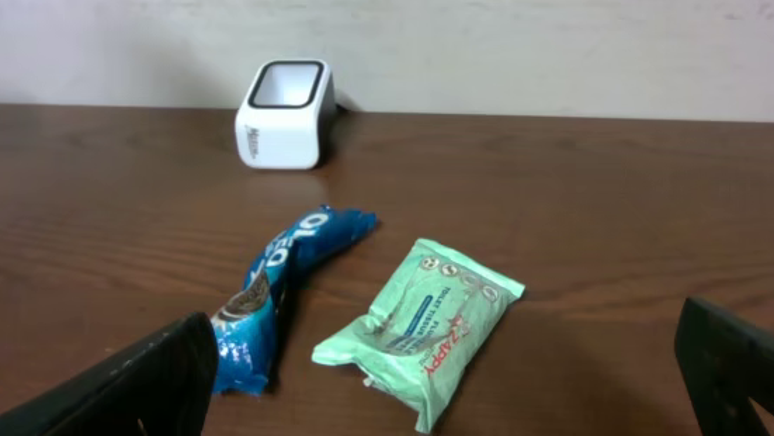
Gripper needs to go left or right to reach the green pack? Left.
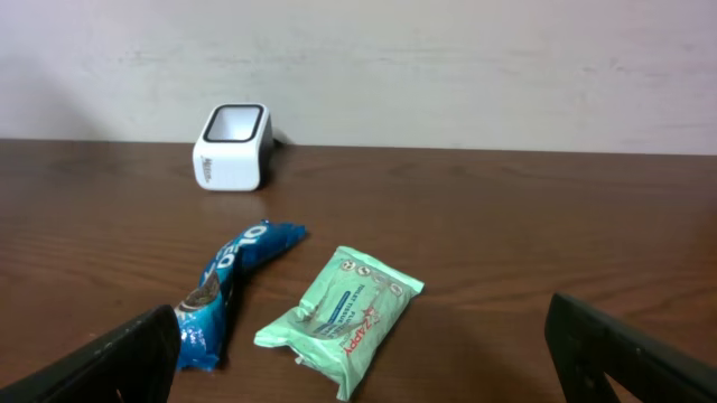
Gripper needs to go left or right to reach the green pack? Left.
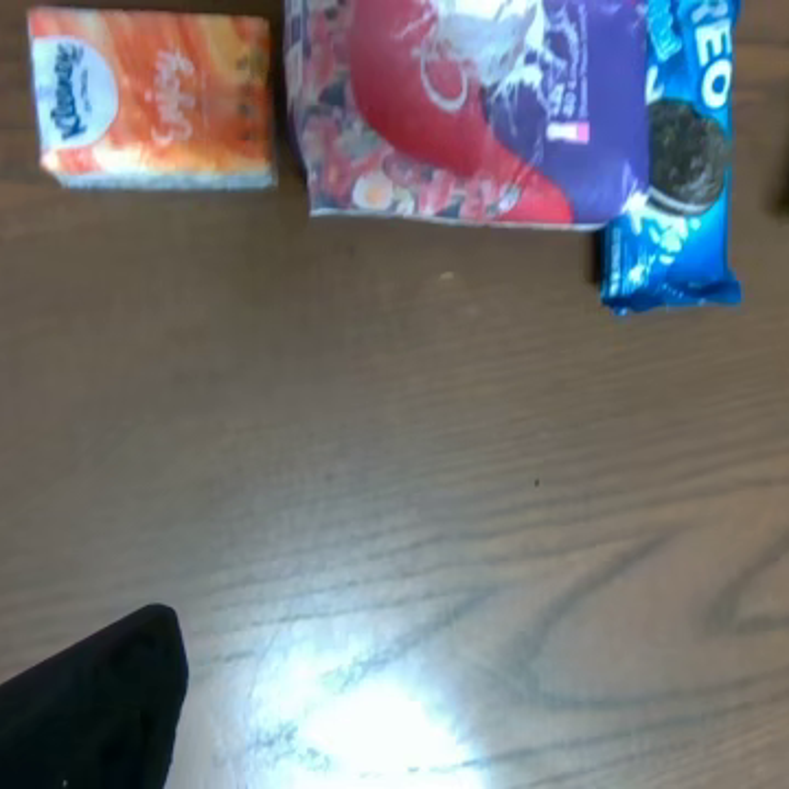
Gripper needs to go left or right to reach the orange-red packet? Left.
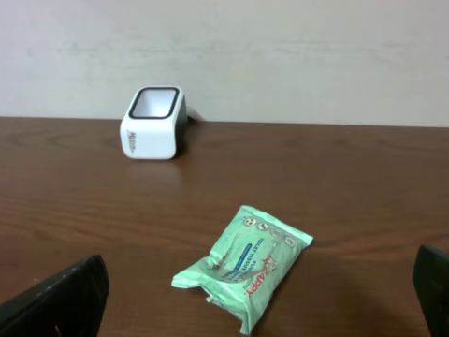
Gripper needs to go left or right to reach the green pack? Left.
